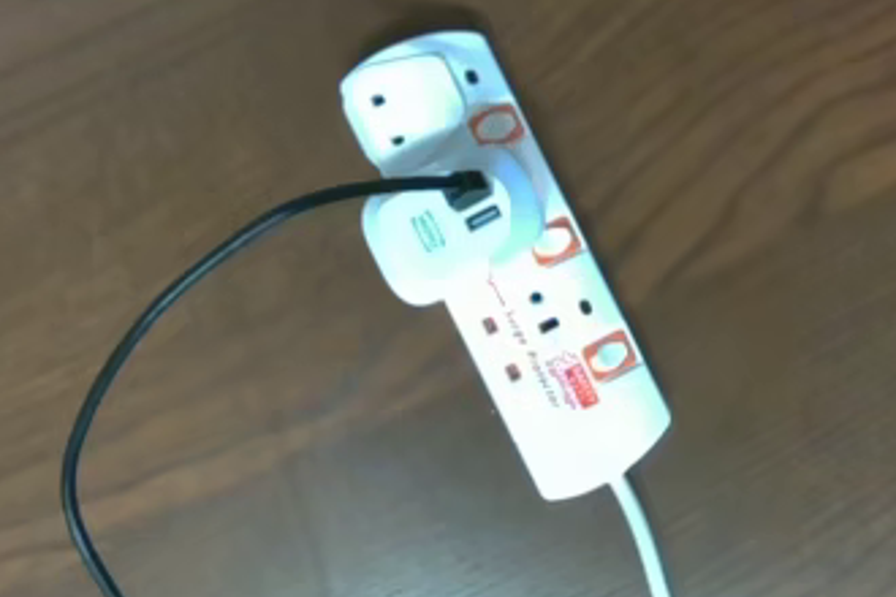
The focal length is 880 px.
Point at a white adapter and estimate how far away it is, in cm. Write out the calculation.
Pixel: (484, 253)
Endpoints: (383, 53), (600, 488)
Span in pixels = √((600 - 383)² + (488 - 53)²) = 486 px
Actual span ≈ 20.4 cm
Distance = focal length × actual span / span in pixels = 880 × 20.4 / 486 = 36.9 cm
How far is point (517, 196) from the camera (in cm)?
34.0
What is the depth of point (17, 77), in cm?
41.5
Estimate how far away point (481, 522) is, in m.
0.406
